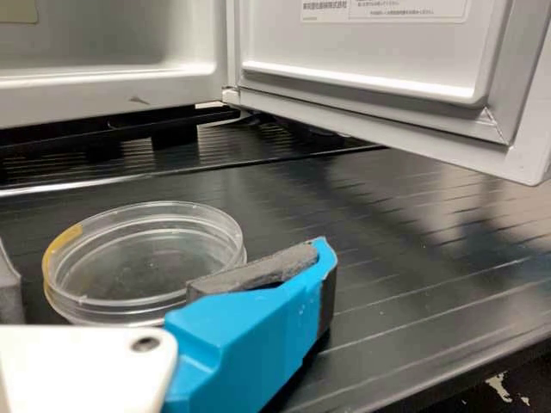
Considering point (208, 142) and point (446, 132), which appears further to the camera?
point (208, 142)

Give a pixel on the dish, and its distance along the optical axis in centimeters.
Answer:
[142, 257], 21.3 centimeters

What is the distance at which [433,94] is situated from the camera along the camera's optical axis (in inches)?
9.80

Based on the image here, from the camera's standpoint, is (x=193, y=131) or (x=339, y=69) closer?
(x=339, y=69)

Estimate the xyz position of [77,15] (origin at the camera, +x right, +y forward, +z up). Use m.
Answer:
(-0.288, 0.576, 0.279)

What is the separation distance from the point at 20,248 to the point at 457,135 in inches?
10.89

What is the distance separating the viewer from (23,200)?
28.8cm

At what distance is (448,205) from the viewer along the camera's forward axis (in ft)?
0.968

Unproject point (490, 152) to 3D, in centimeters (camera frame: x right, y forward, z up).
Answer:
(13.2, 23.7, 3.1)

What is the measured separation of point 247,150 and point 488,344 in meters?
0.298

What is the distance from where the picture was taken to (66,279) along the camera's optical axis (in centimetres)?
18.5

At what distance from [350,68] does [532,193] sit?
18.0 centimetres

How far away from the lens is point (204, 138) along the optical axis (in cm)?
45.3

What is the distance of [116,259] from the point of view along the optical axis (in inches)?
8.24

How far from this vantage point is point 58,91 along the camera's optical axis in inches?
13.25

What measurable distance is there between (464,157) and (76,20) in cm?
58.0

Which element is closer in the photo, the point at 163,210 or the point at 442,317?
the point at 442,317

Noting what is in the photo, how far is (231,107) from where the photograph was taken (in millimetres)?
486
